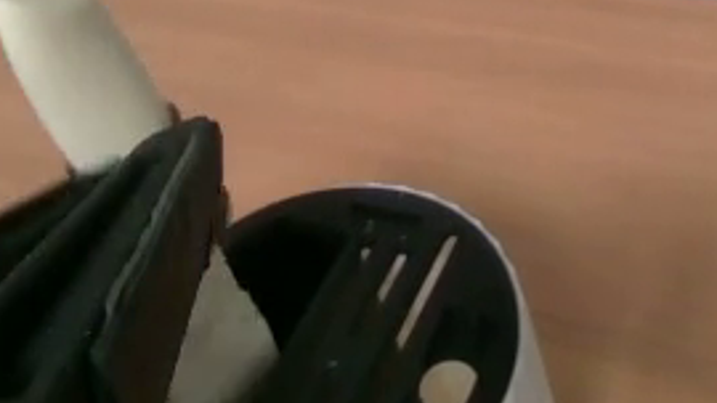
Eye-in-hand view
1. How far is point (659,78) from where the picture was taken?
It's roughly 654 mm from the lens.
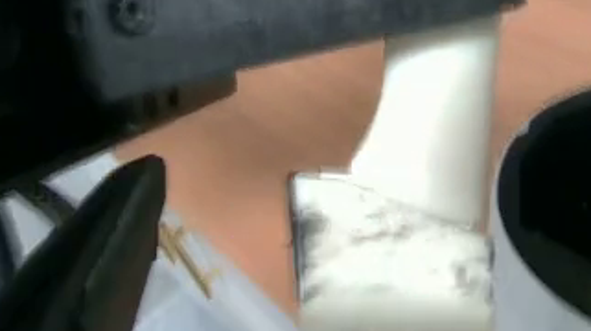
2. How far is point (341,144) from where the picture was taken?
It's roughly 602 mm from the lens.
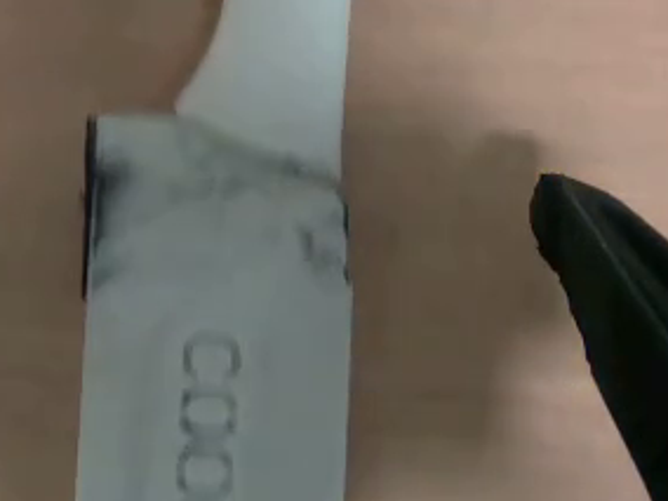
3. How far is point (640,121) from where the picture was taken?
It's roughly 178 mm from the lens.
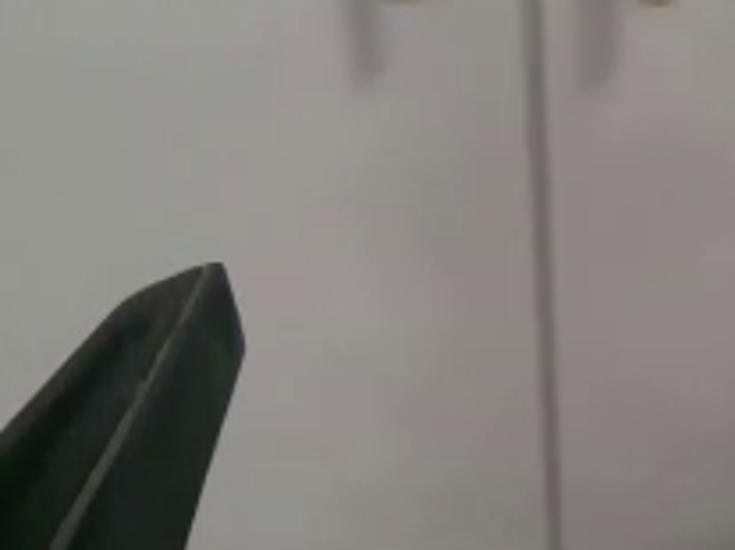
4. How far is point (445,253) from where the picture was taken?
It's roughly 467 mm from the lens.
